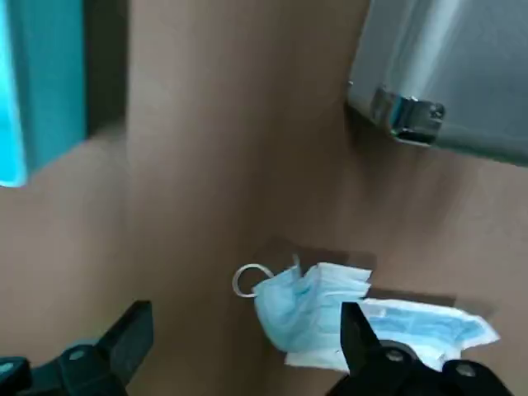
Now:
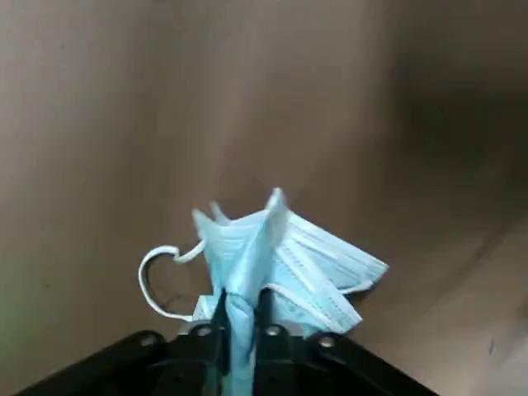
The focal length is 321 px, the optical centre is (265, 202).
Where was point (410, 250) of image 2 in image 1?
[388, 263]
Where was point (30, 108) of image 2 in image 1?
[203, 226]
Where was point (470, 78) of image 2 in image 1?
[403, 192]
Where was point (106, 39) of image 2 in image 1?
[239, 195]
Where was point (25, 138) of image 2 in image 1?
[200, 238]
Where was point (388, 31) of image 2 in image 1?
[365, 179]
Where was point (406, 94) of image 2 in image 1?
[376, 201]
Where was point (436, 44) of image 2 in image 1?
[386, 181]
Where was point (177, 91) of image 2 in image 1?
[273, 212]
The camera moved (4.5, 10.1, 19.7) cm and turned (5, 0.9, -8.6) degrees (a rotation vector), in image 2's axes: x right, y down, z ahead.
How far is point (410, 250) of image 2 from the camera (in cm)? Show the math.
Match in image 1: (388, 263)
Lens distortion: small
With the camera's turn undone = (388, 263) rotated by (-5, -0.9, 8.6) degrees = (372, 310)
Shift in y = 310 - 250 = 60 px
Pixels from centre = 310 - 202 = 108 px
Depth = (focal length * move down - pixels from centre * move ahead) / shift = (321 * 10.1 - 108 * 19.7) / 60 = (3242.1 - 2127.6) / 60 = 1114.5 / 60 = 18.6 cm
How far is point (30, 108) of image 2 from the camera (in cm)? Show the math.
Match in image 1: (203, 226)
Lens distortion: small
With the camera's turn undone = (203, 226) rotated by (-5, -0.9, 8.6) degrees = (192, 244)
Shift in x = 192 - 30 = 162 px
Pixels from centre = 192 - 265 = -73 px
Depth = (focal length * move right - pixels from centre * move ahead) / shift = (321 * 4.5 - (-73) * 19.7) / 162 = (1444.5 - (-1438.1)) / 162 = 2882.6 / 162 = 17.8 cm
